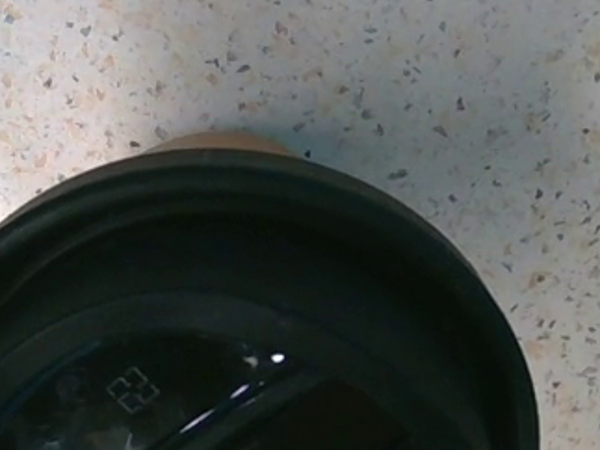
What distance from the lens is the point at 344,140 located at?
0.179 meters

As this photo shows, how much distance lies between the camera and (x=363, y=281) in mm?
86

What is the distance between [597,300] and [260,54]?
109mm

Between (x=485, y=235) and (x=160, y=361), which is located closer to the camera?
(x=160, y=361)

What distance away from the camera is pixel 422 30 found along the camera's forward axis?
172 mm

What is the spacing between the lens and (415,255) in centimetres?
9.0

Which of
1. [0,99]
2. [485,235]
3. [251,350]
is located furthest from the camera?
[485,235]

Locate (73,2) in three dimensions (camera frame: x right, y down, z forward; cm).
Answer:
(-5.2, -5.1, 16.3)

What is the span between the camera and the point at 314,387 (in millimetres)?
81

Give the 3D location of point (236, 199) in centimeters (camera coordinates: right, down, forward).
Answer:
(-0.8, -0.3, 8.6)

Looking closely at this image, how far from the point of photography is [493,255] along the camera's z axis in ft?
0.629

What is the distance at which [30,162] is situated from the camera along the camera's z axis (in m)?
0.173

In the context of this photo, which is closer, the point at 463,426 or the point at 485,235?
the point at 463,426

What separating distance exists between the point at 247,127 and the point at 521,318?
8.9 centimetres

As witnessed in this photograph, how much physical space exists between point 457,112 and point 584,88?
0.099 feet

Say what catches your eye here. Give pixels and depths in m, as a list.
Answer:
- takeout coffee [210,441]: 0.082 m

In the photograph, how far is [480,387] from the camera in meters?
0.094

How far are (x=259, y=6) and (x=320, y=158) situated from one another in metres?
0.039
